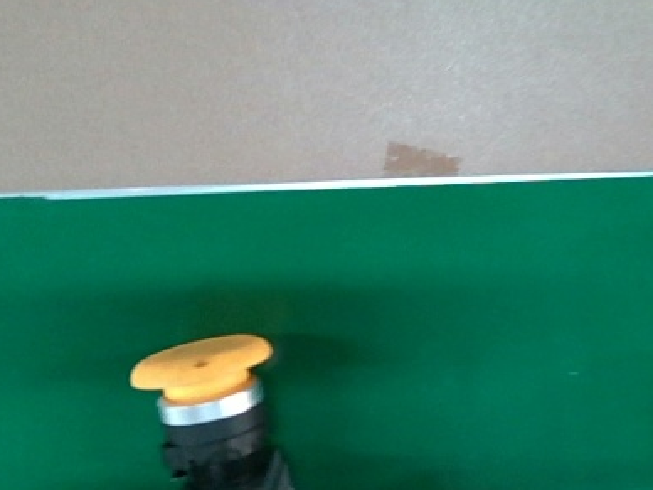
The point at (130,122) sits 10.6 in from the camera.
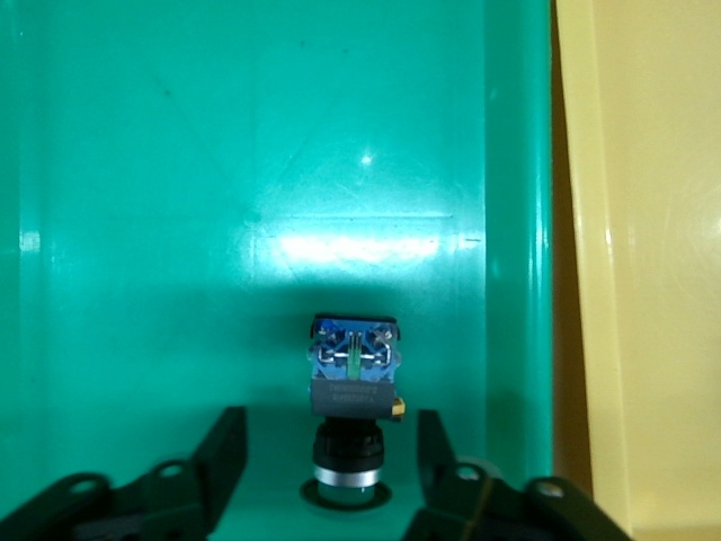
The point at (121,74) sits 7.8 in from the camera.
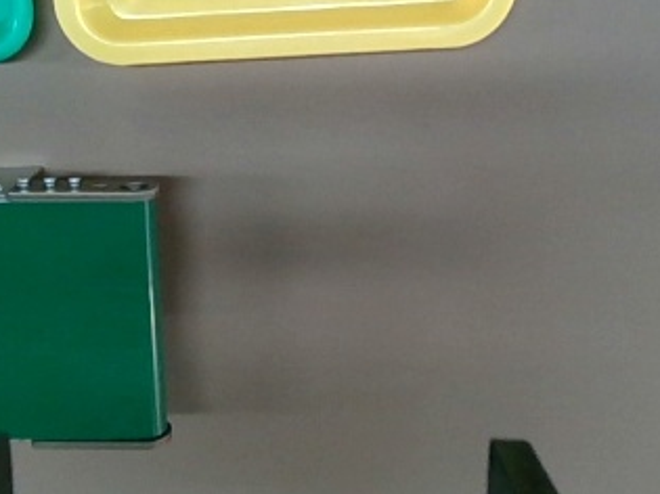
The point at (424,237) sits 20.8 in from the camera.
